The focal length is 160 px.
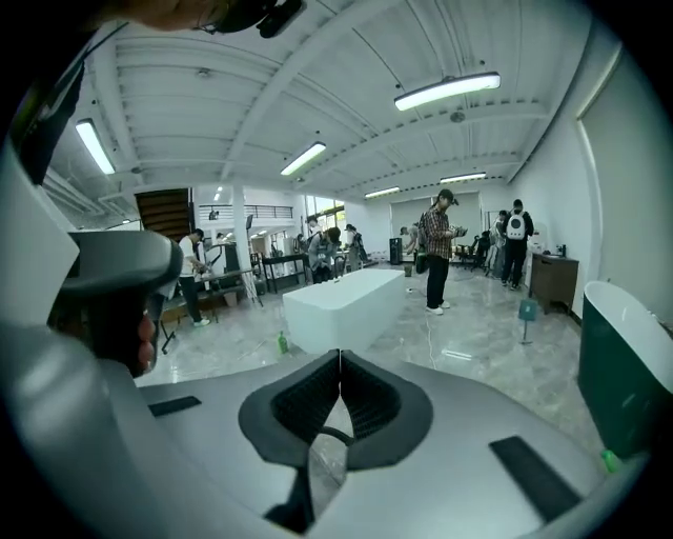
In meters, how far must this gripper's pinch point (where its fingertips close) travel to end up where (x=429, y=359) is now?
1.52

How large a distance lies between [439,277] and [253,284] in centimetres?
371.3

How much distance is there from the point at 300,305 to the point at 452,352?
4.853 feet

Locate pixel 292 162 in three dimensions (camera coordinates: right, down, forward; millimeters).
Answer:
(-845, -1991, 2470)

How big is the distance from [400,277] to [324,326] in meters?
1.23

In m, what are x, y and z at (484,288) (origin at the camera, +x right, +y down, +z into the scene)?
(2.854, 0.314, 2.495)

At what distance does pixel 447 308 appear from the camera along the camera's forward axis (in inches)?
80.06

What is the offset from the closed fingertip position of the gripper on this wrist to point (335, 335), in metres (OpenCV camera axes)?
(-0.021, 0.417, 1.048)

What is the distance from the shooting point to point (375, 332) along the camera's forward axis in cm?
157.6

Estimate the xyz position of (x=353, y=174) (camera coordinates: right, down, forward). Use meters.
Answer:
(0.387, -2.705, 3.935)

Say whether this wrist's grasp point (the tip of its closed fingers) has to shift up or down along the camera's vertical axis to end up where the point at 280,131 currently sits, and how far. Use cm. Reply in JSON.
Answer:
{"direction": "up", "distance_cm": 228.5}

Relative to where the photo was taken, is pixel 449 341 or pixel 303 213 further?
pixel 303 213

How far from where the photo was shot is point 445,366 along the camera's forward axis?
3.501ft

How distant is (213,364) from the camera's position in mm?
1260

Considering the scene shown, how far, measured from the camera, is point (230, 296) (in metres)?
3.01

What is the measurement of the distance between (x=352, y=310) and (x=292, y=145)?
3015mm

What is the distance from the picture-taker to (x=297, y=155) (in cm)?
264.4

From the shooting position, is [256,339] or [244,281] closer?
[256,339]

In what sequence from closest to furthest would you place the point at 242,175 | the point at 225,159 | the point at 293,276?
the point at 225,159 < the point at 242,175 < the point at 293,276

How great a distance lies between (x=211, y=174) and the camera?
255.3cm

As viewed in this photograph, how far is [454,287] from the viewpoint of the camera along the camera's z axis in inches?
110.12

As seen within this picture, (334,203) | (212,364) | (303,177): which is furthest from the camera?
(334,203)

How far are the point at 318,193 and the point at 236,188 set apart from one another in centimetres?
235.9

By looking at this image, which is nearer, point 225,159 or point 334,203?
point 225,159

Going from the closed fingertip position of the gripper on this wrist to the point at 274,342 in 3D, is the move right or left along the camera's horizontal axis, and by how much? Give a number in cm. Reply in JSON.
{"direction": "left", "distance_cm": 75.6}

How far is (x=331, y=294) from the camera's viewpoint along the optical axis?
1.49 meters

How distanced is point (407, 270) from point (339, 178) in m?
3.23
